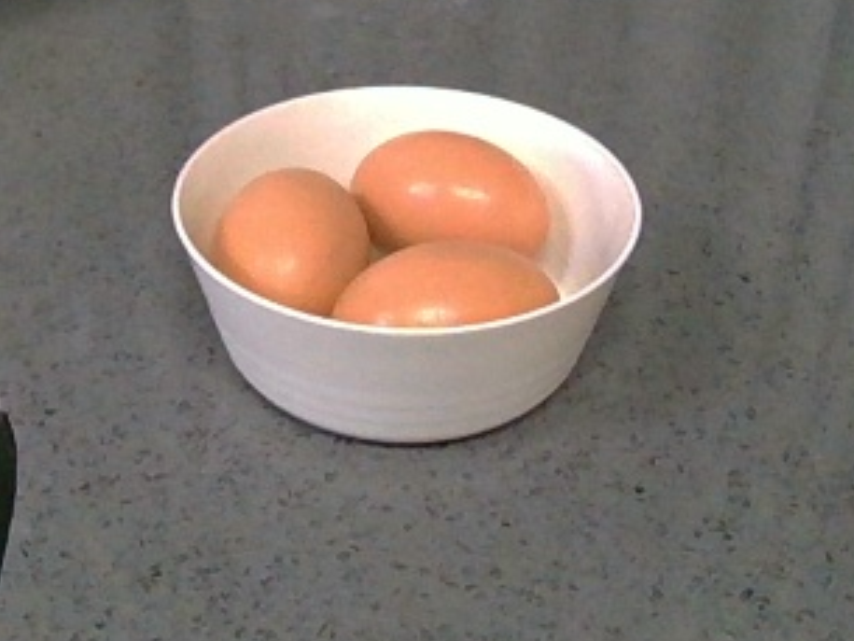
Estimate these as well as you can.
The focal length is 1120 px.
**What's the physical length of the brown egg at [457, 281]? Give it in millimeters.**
48 millimetres

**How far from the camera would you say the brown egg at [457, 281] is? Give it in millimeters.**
257 millimetres

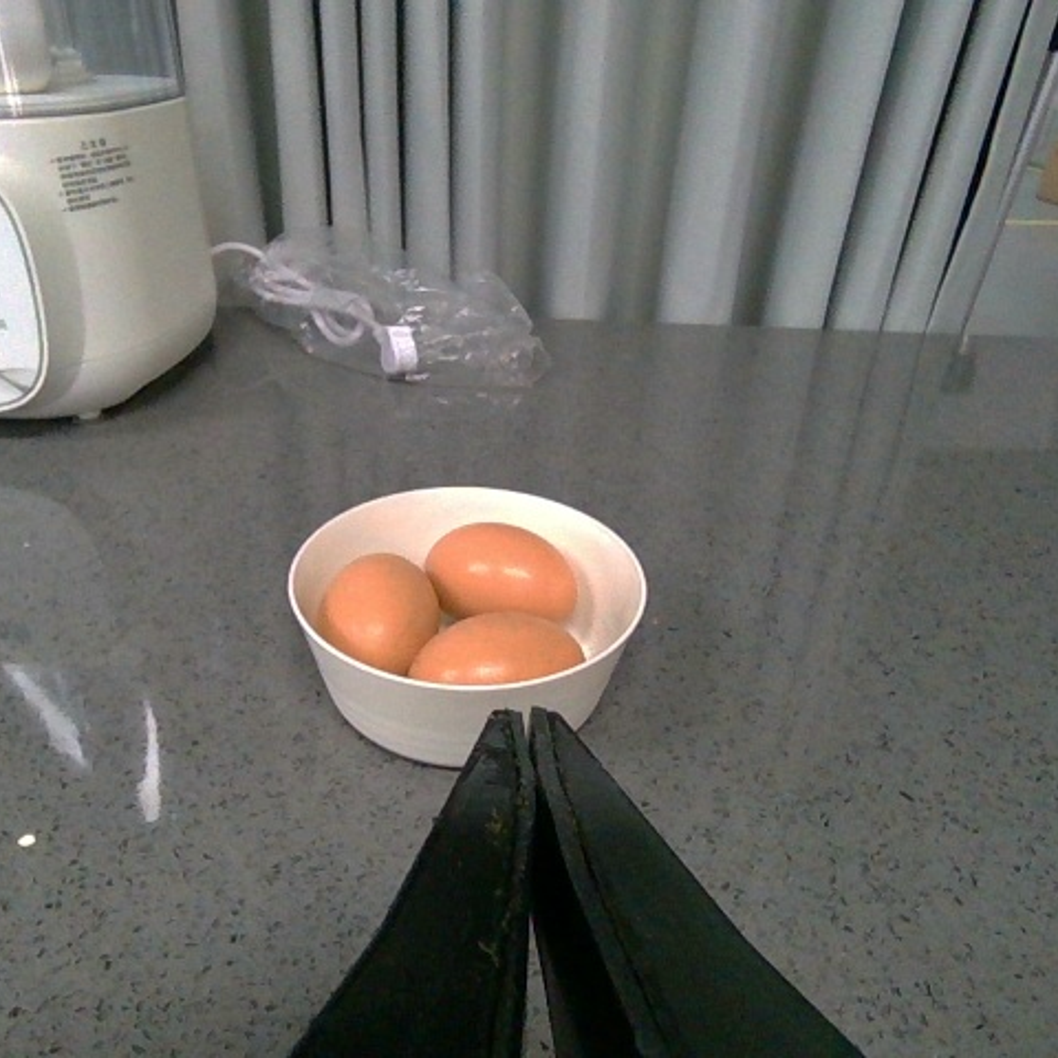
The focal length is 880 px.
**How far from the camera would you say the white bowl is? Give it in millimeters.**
259 millimetres

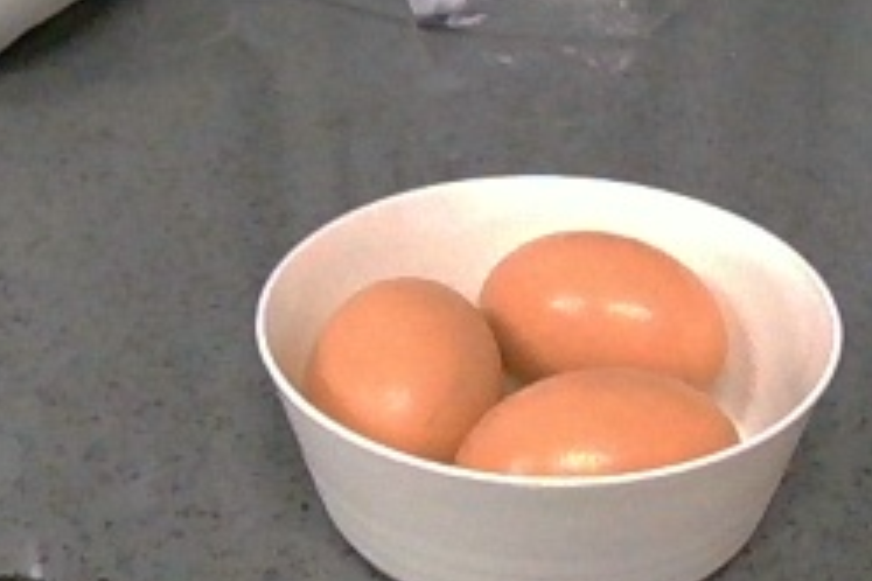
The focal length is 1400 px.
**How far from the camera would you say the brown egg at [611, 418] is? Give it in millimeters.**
258 millimetres

